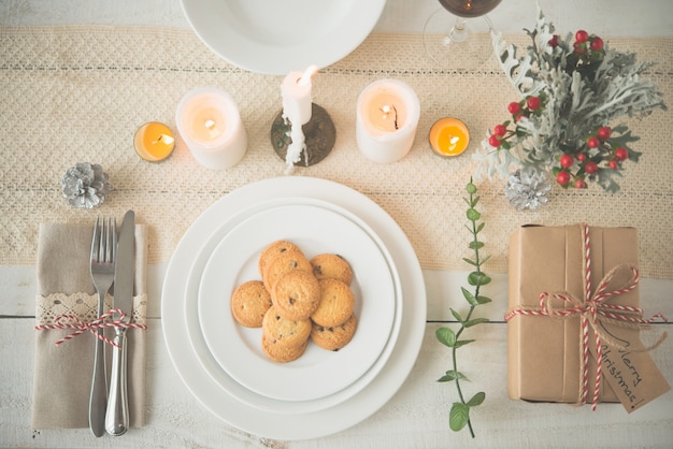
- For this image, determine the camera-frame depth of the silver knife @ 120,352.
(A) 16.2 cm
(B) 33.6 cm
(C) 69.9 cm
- (C) 69.9 cm
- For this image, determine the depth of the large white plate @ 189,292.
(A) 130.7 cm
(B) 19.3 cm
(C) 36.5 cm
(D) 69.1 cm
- (D) 69.1 cm
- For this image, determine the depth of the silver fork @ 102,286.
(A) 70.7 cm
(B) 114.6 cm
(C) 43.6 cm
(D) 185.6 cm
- (A) 70.7 cm
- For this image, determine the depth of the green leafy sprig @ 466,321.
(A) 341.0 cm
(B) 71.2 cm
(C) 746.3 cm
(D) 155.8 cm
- (B) 71.2 cm
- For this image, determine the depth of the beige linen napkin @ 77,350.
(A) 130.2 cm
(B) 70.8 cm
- (B) 70.8 cm
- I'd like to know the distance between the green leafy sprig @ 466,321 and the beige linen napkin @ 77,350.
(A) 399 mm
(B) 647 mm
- (A) 399 mm
